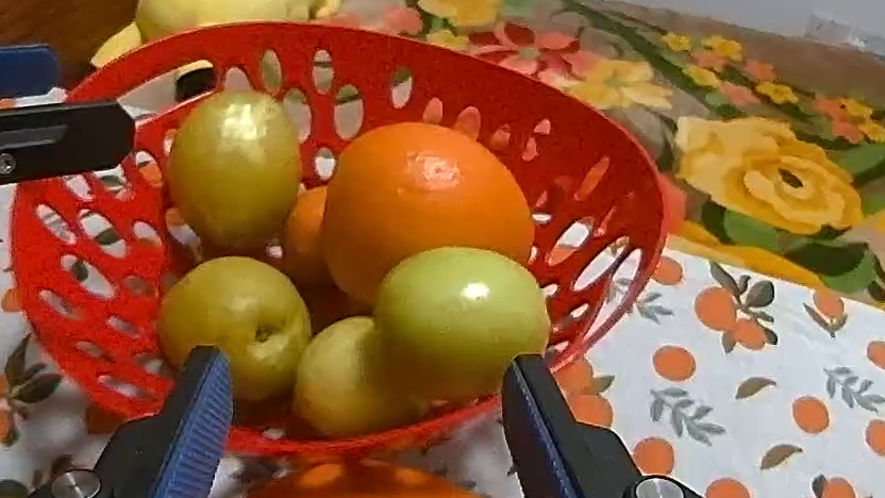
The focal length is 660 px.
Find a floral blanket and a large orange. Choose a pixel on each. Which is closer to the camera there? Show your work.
Floral blanket: pixel (822, 186), depth: about 78.9 cm
Large orange: pixel (410, 186), depth: about 23.5 cm
Depths: 23.5 < 78.9
Closer to the camera: large orange
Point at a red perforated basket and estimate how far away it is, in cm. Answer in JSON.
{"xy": [96, 253], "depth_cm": 26.0}
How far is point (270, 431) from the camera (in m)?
0.25
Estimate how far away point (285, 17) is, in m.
1.10
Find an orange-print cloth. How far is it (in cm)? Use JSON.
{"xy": [782, 398], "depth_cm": 24.6}
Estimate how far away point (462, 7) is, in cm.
126.8
